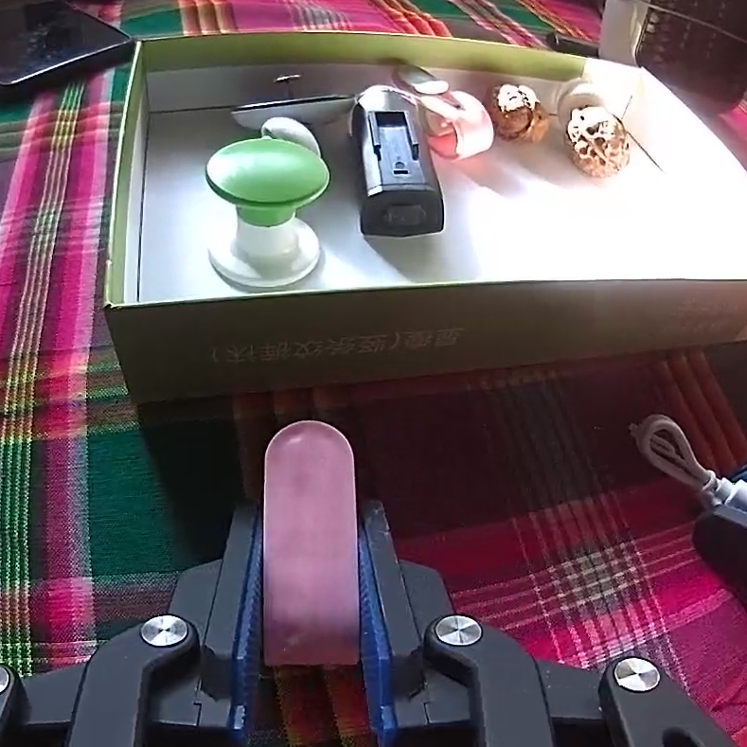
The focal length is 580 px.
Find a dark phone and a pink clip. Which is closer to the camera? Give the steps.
Dark phone: pixel (26, 44), depth ≈ 25.1 cm
Pink clip: pixel (310, 536), depth ≈ 10.4 cm
Compare the depths: 10.4 < 25.1
Answer: pink clip
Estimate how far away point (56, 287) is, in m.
0.165
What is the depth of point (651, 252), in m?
0.197
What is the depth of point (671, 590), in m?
0.122
